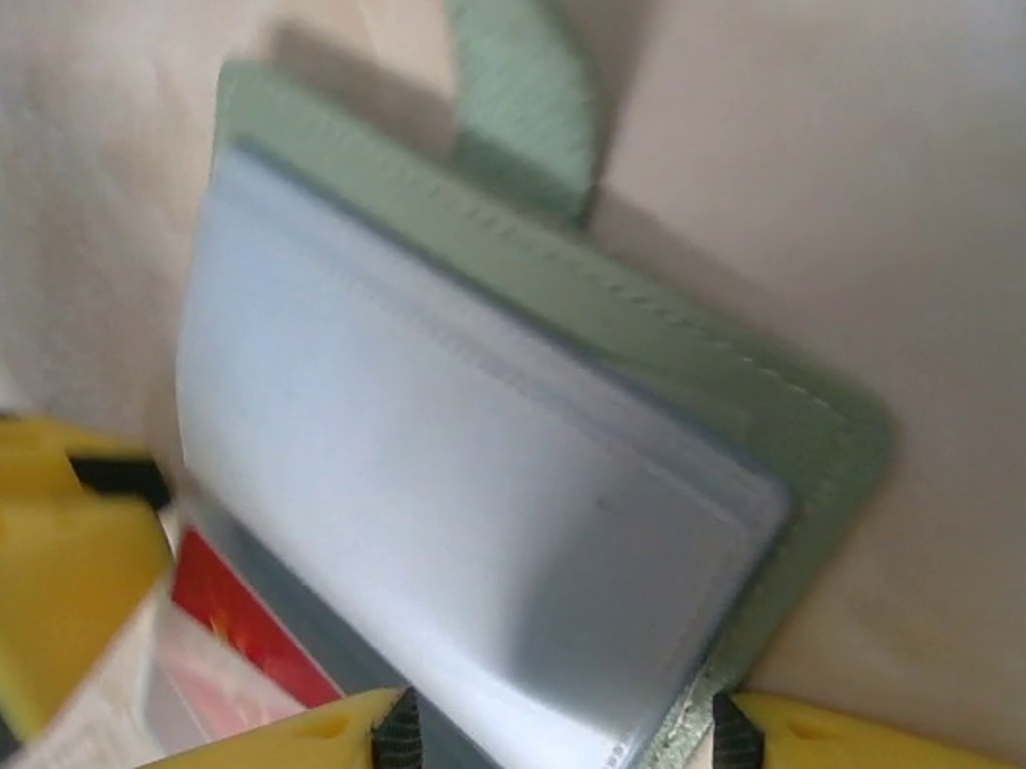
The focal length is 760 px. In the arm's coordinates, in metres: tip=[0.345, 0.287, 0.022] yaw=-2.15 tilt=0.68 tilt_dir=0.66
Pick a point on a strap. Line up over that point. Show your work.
Strap: at (518, 84)
Where the gripper would land: (574, 724)
Offset right in the picture ~ -0.014 m
Offset up in the picture ~ 0.076 m
Picture right, in the arm's axes = (cos(yaw), sin(yaw)) = (cos(-2.15), sin(-2.15)) = (-0.547, -0.837)
Picture up, in the arm's axes = (-sin(yaw), cos(yaw)) = (0.837, -0.547)
Move = offset right * picture right + offset up * picture up = -0.014 * (-0.547, -0.837) + 0.076 * (0.837, -0.547) = (0.071, -0.030) m
Target = tip + move = (0.345, 0.287) + (0.071, -0.030) = (0.416, 0.257) m
Length of the move = sqrt(0.071**2 + (-0.030)**2) = 0.077 m
Already lined up (within 0.02 m)? 0.077 >= 0.02, so no
